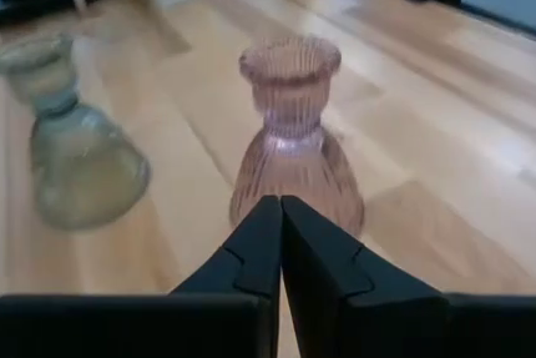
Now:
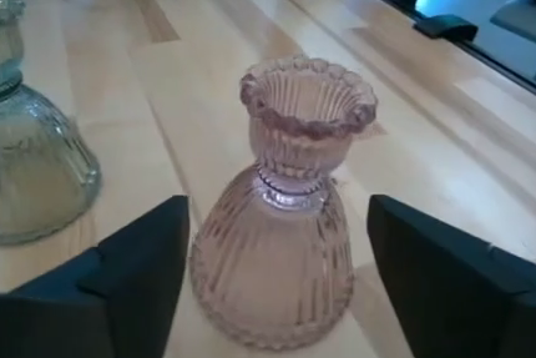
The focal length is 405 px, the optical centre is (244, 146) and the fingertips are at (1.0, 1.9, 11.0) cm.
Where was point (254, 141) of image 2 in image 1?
[257, 104]
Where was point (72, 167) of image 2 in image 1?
[127, 163]
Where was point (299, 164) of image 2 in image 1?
[294, 112]
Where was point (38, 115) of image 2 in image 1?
[94, 124]
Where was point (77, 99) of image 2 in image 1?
[118, 111]
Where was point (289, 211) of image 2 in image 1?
[297, 152]
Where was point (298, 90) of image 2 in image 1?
[284, 58]
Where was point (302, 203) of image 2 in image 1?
[308, 146]
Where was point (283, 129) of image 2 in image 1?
[274, 83]
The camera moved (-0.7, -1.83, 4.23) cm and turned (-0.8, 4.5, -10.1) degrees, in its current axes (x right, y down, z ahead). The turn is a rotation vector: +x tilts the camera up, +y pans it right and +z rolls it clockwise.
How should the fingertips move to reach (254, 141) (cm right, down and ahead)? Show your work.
In image 1: (257, 104)
Lens distortion: small
Without the rotation = (257, 104) rotated by (0.8, -4.5, 10.1) degrees = (233, 98)
Disparity in y = 98 − 141 = -43 px
Pixels from centre = 98 − 146 = -48 px
Depth = (focal length × move down − pixels from centre × move ahead) / disparity = (405 × (-1.83) − (-48) × 4.23) / (-43) = (-741.15 − (-203.04)) / (-43) = -538.11 / (-43) = 12.5 cm
Right of the camera = (x − centre x) × depth / focal length = (254 − 244) × 12.5 / 405 = 0.3 cm
Down from the camera = (y − centre y) × depth / focal length = (141 − 146) × 12.5 / 405 = -0.2 cm
Offset = (right, down, depth) − fingertips = (0.3, -0.2, 12.5) − (1.0, 1.9, 11.0) = (-0.7, -2.1, 1.5) cm
Is that point where the fingertips would close? no
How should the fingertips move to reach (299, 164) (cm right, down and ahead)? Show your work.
In image 1: (294, 112)
Lens distortion: small
Without the rotation = (294, 112) rotated by (0.8, -4.5, 10.1) degrees = (268, 113)
Disparity in y = 113 − 164 = -51 px
Pixels from centre = 113 − 146 = -33 px
Depth = (focal length × move down − pixels from centre × move ahead) / disparity = (405 × (-1.83) − (-33) × 4.23) / (-51) = (-741.15 − (-139.59)) / (-51) = -601.56 / (-51) = 11.8 cm
Right of the camera = (x − centre x) × depth / focal length = (299 − 244) × 11.8 / 405 = 1.6 cm
Down from the camera = (y − centre y) × depth / focal length = (164 − 146) × 11.8 / 405 = 0.5 cm
Offset = (right, down, depth) − fingertips = (1.6, 0.5, 11.8) − (1.0, 1.9, 11.0) = (0.6, -1.4, 0.8) cm
Is that point where the fingertips would close? maybe
